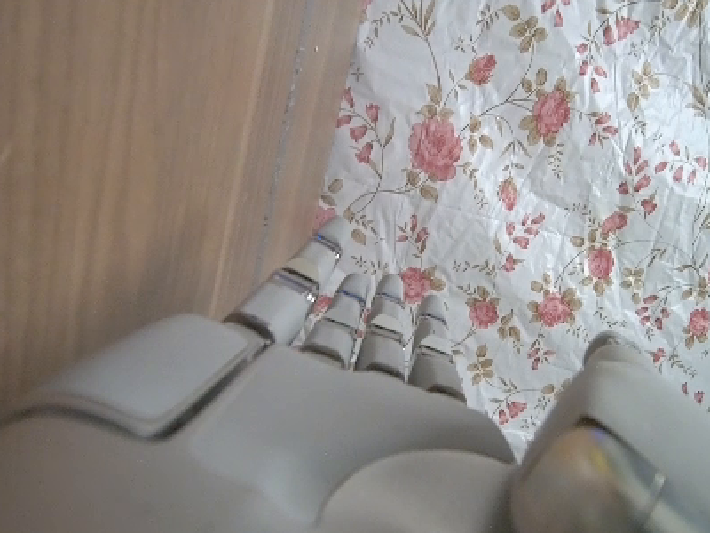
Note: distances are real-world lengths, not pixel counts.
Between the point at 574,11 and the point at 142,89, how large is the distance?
60.0 centimetres

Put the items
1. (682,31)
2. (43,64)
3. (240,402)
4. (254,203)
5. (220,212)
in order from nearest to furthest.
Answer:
(240,402) < (43,64) < (220,212) < (254,203) < (682,31)

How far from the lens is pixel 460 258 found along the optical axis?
1.947ft

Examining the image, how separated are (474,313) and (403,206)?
0.640ft

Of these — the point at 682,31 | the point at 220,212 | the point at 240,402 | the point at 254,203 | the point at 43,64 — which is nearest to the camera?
the point at 240,402

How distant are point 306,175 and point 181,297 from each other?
0.806 ft

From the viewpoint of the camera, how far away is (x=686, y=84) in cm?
52.6

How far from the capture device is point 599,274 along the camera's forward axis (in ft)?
1.93

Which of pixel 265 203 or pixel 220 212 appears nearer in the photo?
pixel 220 212

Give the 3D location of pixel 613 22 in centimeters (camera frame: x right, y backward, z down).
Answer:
(36.9, -52.0, -32.3)

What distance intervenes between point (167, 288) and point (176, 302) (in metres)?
0.01

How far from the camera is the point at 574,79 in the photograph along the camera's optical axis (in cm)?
53.3

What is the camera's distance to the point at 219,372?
2.88 inches

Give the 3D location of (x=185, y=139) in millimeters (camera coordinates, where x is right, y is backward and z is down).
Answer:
(-67, -177, -47)

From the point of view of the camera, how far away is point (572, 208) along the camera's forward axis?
573mm

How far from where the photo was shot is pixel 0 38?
0.312 ft

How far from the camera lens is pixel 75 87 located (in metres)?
0.12

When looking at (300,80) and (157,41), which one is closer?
(157,41)

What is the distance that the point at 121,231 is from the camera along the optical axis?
5.95 inches

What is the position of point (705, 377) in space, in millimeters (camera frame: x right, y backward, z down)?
(631, -609, 184)

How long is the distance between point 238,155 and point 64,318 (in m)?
0.13

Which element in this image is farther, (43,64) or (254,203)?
(254,203)

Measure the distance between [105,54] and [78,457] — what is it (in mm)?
106
